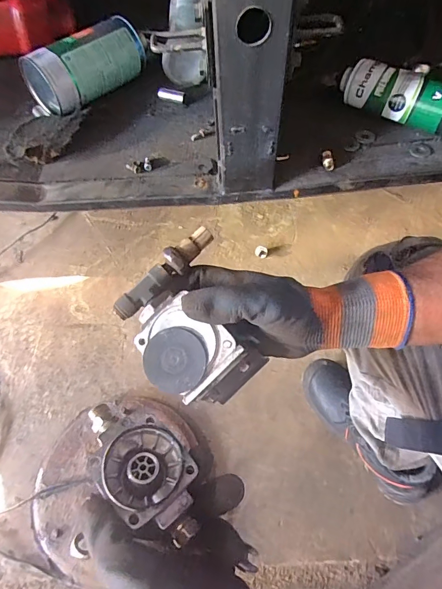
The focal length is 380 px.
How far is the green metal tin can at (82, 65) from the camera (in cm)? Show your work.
Edge pixels: (29, 92), (141, 41)
Physical span ≈ 19.9 cm
Span in pixels = √((141 - 29)² + (92 - 41)²) = 123 px
Distance = focal length · physical span / span in pixels = 380 · 19.9 / 123 = 61.5 cm
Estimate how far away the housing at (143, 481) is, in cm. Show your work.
Edge pixels: (139, 397), (139, 530)
Physical span ≈ 9.6 cm
Span in pixels = 530 - 397 = 133 px
Distance = focal length · physical span / span in pixels = 380 · 9.6 / 133 = 27.4 cm
